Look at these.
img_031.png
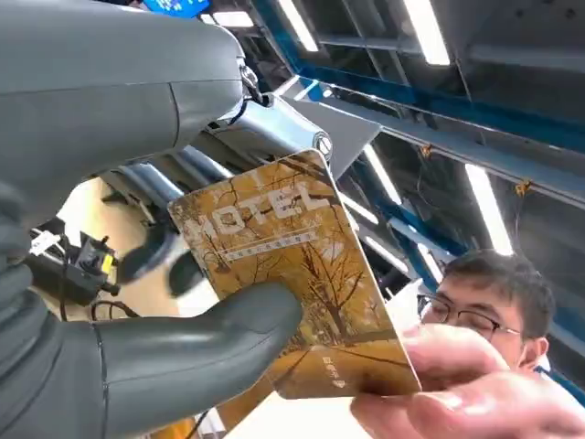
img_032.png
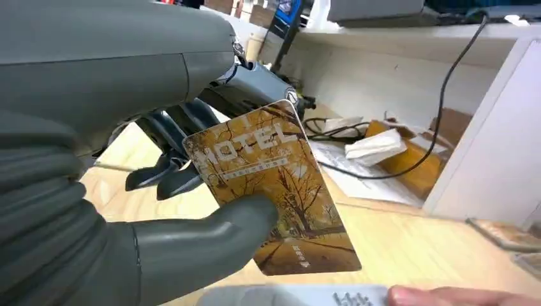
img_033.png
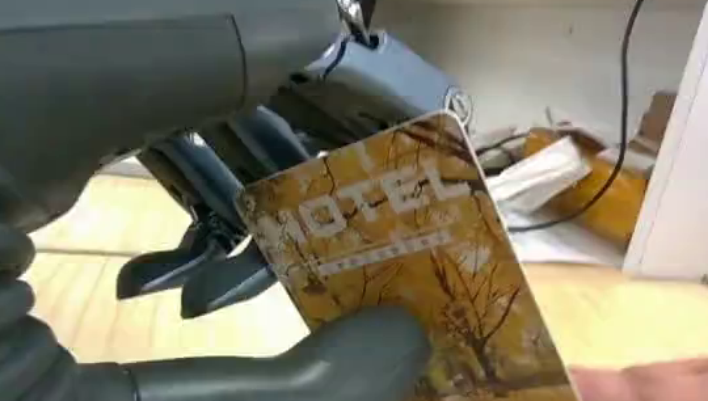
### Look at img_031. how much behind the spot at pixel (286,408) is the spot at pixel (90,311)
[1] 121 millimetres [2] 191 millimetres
2

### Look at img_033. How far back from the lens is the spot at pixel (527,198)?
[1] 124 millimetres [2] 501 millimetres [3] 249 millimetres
2

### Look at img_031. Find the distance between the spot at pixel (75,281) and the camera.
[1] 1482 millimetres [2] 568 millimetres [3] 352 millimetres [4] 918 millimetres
2

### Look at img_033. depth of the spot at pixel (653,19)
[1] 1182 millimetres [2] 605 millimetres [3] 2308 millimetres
2

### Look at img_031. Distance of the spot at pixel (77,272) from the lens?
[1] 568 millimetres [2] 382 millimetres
1

